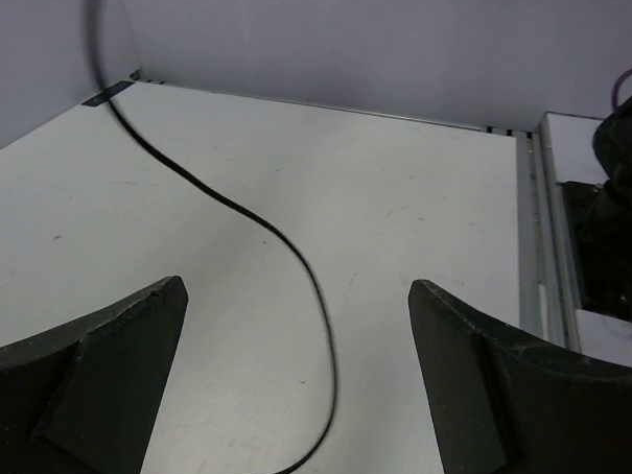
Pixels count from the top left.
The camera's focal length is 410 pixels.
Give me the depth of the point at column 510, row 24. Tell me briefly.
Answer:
I'd say 58.1 centimeters.
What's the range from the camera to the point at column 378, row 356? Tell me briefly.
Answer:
The camera is 34.1 centimeters from the point at column 378, row 356.
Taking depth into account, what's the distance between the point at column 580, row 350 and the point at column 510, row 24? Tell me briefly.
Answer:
Straight line: 46.5 centimeters.
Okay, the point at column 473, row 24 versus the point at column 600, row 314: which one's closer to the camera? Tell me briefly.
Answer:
I'd say the point at column 600, row 314.
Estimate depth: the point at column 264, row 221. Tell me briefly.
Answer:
The camera is 46.4 centimeters from the point at column 264, row 221.
